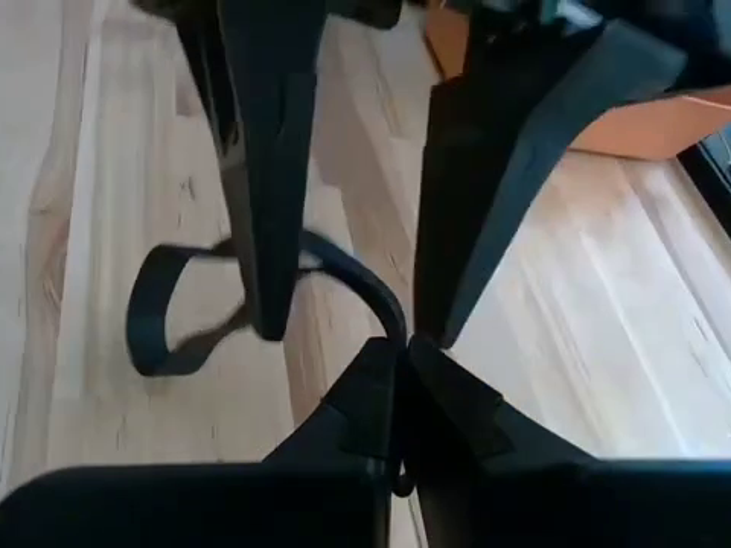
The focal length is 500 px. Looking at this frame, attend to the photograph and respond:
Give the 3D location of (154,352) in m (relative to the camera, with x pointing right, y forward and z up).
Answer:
(-0.082, 0.189, -0.030)

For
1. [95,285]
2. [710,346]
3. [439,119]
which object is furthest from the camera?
[710,346]

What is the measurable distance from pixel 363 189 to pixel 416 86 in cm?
12.5

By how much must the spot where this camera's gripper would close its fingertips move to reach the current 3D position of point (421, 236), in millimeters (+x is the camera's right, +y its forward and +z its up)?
(6, 20, 28)

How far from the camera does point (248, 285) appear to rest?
9.9cm

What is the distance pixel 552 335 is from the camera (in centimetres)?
28.6

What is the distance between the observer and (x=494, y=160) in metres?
0.111

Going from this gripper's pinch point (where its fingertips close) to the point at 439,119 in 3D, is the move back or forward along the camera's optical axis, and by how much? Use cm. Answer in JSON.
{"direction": "forward", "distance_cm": 2.5}

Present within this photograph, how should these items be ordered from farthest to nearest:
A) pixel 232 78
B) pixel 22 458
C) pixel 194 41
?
pixel 22 458 → pixel 194 41 → pixel 232 78

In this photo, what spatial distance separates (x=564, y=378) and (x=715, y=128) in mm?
277

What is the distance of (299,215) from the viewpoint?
0.093m

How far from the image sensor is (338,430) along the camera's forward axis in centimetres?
6.5

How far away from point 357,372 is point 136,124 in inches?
8.70

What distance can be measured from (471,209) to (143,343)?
138 mm

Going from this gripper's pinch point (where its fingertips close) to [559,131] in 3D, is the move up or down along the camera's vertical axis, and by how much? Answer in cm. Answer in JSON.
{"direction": "up", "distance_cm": 5.0}

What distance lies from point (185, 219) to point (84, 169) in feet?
0.165

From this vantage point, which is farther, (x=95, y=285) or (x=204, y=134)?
(x=204, y=134)

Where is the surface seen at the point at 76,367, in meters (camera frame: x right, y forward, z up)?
(-0.108, 0.181, -0.035)

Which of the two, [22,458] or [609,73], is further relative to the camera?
[22,458]

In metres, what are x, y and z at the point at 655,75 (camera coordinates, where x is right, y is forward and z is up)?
(0.061, 0.104, 0.042)

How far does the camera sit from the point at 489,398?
0.076 m

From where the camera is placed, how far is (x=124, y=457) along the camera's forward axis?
0.566 feet

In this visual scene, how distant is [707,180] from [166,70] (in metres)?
0.454

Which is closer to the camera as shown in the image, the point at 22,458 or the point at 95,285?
the point at 22,458

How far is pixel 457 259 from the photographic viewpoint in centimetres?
11.4

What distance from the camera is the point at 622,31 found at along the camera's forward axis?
9.5cm

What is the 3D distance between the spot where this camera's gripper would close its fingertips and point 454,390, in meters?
0.032
